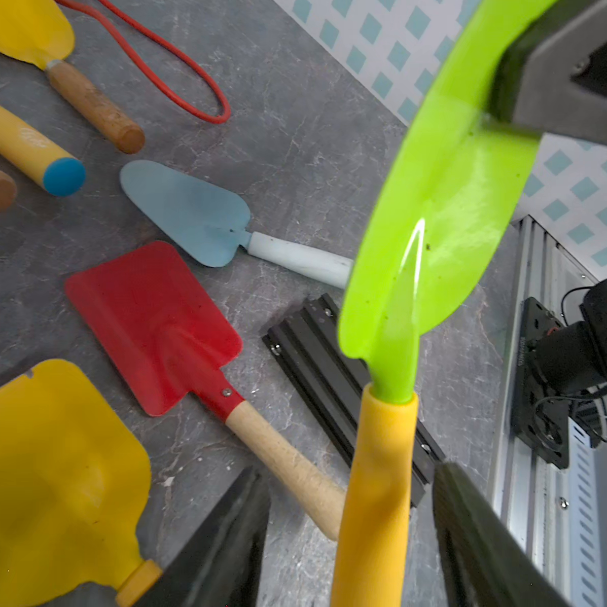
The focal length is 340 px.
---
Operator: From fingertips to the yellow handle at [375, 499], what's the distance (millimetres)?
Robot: The gap from the gripper tips to the yellow handle at [375, 499] is around 9 mm.
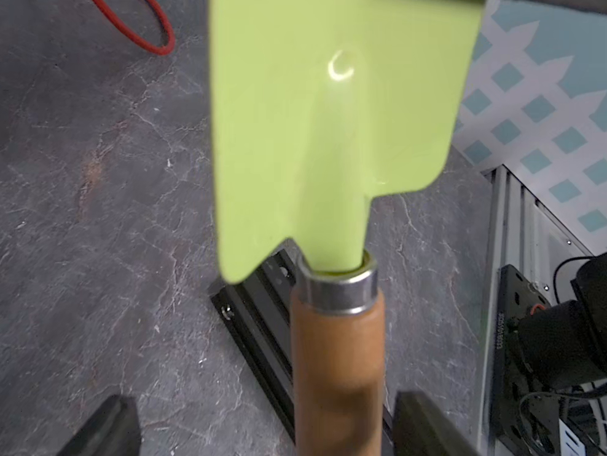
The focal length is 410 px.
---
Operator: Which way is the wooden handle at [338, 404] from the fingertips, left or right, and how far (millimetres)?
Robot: To be in line with the wooden handle at [338, 404], the fingertips should slide 17 mm right.
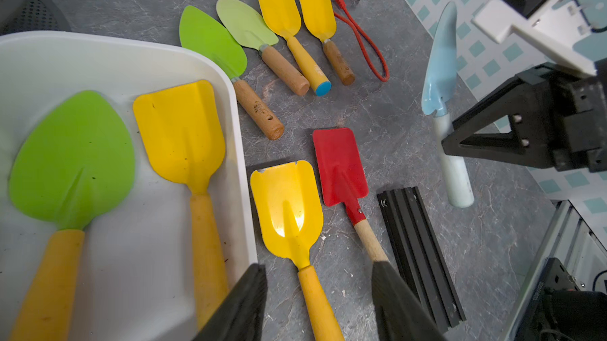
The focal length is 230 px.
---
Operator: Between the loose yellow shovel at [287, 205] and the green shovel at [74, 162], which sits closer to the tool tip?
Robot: Of the loose yellow shovel at [287, 205] and the green shovel at [74, 162], the one closer to the gripper's fingertips is the loose yellow shovel.
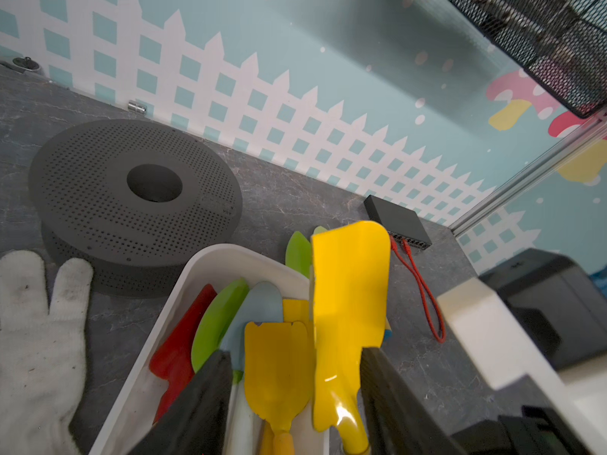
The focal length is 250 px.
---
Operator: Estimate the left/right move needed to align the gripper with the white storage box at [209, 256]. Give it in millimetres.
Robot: For the fingers to line up with the white storage box at [209, 256], the hand should shift 84 mm left.
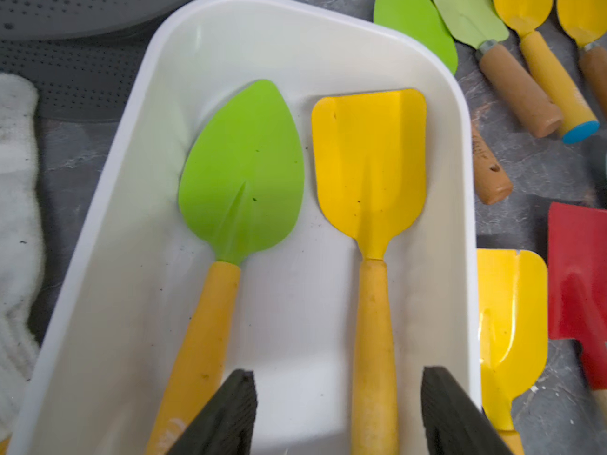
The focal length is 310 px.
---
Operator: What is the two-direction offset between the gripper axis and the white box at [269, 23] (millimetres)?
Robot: Lining the jaws up with the white box at [269, 23] requires a translation of 35 mm left and 96 mm up.
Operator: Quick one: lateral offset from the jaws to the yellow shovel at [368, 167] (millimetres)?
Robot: The side-to-side move that centers the gripper on the yellow shovel at [368, 167] is 22 mm right.
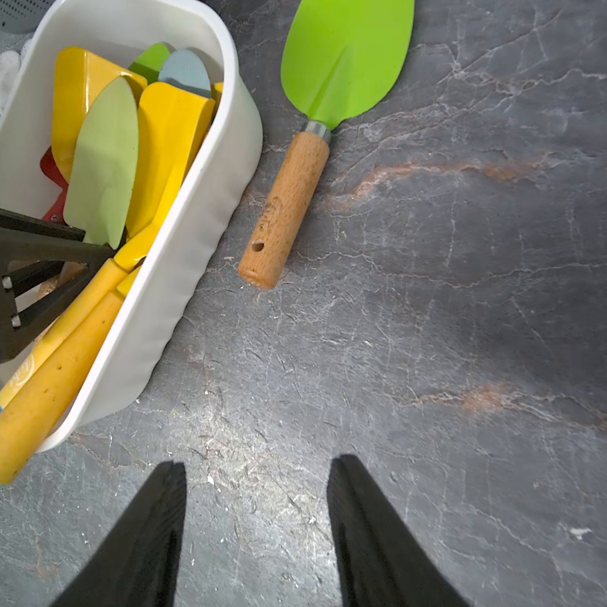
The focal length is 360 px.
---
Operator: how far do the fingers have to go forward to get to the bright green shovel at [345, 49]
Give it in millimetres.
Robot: For the fingertips to be even with the bright green shovel at [345, 49], the arm must advance 176 mm.
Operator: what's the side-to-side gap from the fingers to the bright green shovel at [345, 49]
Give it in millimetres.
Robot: The side-to-side move that centers the gripper on the bright green shovel at [345, 49] is 49 mm right.
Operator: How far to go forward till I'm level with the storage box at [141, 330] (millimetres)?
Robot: The fingertips would draw even with the storage box at [141, 330] after a forward move of 103 mm.
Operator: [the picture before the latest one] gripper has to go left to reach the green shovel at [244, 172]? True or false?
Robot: True.
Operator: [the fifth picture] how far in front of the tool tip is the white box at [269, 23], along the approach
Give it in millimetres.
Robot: Counting only the direction the gripper points, the white box at [269, 23] is ahead of the jaw tips by 128 mm.
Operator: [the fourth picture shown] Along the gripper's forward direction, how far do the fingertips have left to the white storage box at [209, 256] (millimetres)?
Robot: The gripper's remaining advance to be level with the white storage box at [209, 256] is 151 mm.
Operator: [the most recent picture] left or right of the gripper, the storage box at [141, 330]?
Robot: The storage box at [141, 330] is positioned to the gripper's left.
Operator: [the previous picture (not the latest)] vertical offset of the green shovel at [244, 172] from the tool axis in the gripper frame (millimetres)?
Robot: The TCP, moving up or down in the tool frame to center on the green shovel at [244, 172], needs to go 23 mm up.
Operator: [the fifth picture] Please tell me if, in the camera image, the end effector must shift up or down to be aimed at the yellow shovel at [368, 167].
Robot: For the fingers to point right at the yellow shovel at [368, 167], the wrist-cam view says move up.
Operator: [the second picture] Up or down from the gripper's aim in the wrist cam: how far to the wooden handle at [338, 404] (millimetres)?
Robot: To bring the jaws onto the wooden handle at [338, 404] vertically in the wrist view, the gripper should travel 8 mm up.
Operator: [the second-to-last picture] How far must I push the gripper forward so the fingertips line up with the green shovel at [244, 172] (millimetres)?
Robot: Counting only the direction the gripper points, the green shovel at [244, 172] is ahead of the jaw tips by 115 mm.
